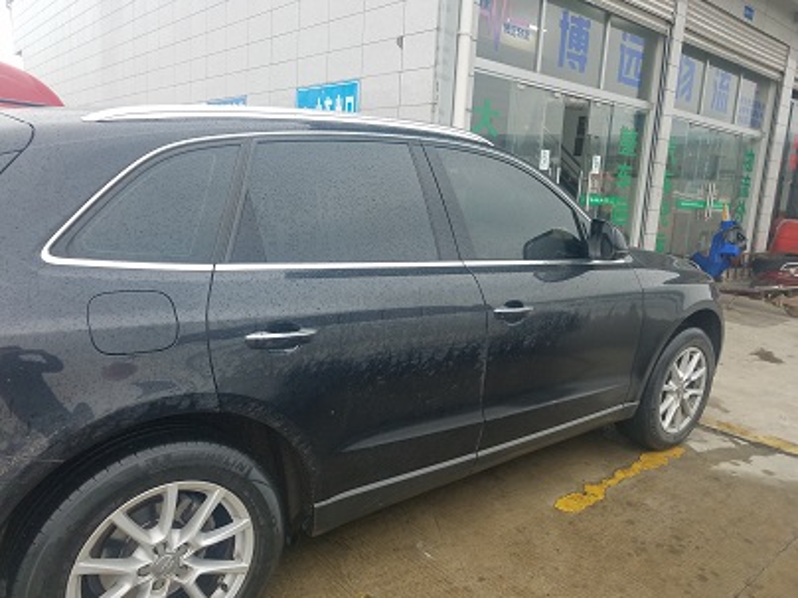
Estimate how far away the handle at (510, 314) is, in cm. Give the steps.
Endpoints: (493, 312), (532, 311)
Physical span ≈ 14.9 cm
Span in the image = √((532 - 493)² + (312 - 311)²) = 39 px
Focal length ≈ 600 px
Distance from the camera = focal length · physical span / span in the image = 600 · 14.9 / 39 = 229.2 cm
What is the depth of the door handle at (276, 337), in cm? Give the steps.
Endpoints: (244, 340), (316, 334)
Physical span ≈ 20.0 cm
Span in the image = √((316 - 244)² + (340 - 334)²) = 72 px
Distance from the camera = focal length · physical span / span in the image = 600 · 20.0 / 72 = 166.7 cm
